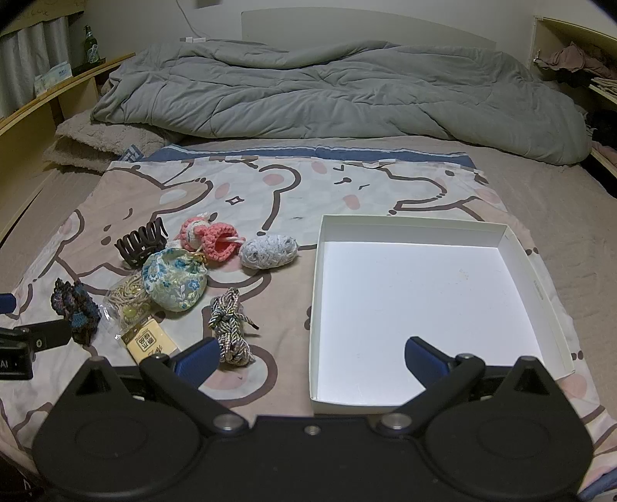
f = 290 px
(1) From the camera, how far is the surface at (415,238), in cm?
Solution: 43.0 cm
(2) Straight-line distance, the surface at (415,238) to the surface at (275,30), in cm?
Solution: 112.3 cm
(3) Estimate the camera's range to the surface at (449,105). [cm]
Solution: 70.6 cm
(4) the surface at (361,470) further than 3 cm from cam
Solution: yes
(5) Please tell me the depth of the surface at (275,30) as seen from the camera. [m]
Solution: 0.904 m
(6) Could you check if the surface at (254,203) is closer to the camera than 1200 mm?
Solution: yes
